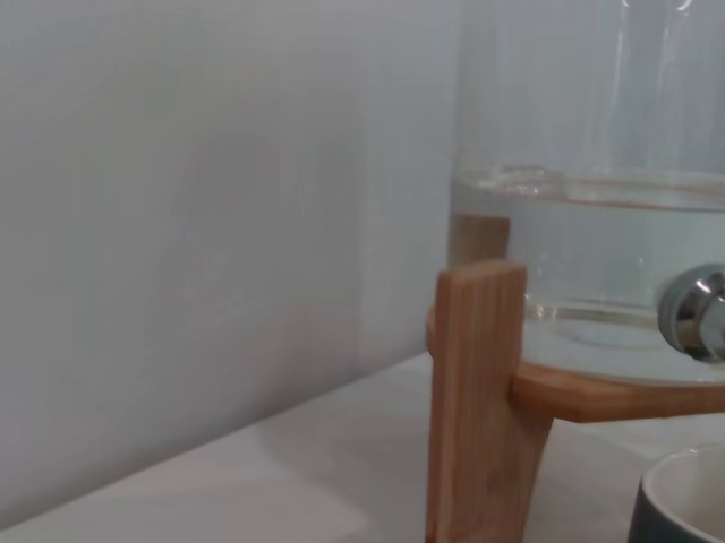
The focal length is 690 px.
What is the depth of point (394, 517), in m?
0.34
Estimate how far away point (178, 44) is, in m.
0.35
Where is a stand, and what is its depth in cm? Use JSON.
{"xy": [475, 397], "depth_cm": 24.4}
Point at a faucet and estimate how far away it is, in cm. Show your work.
Position in the image: (699, 311)
Endpoints: (690, 269), (690, 355)
Size in the image = 355 − 269 = 86 px
Physical size ≈ 2.9 cm
Distance from the camera = focal length × physical size ÷ size in the image = 690 × 2.9 ÷ 86 = 23.3 cm
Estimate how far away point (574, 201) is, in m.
0.25
